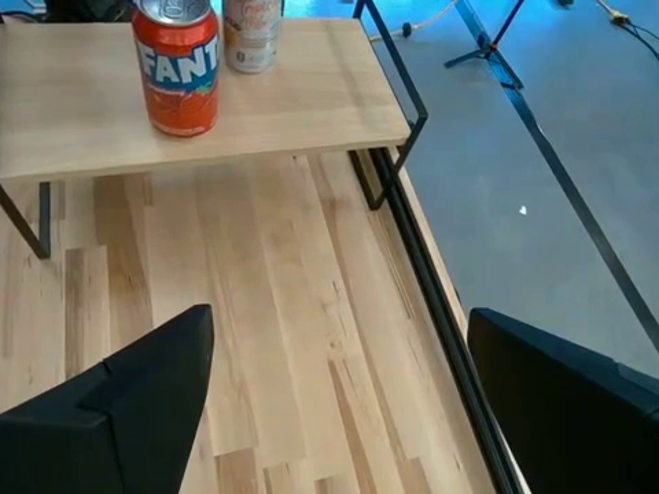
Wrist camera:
1. Want to know: the silver can at (257, 33) or the red Fanta can at (175, 26), nearer the gripper tips?
The red Fanta can
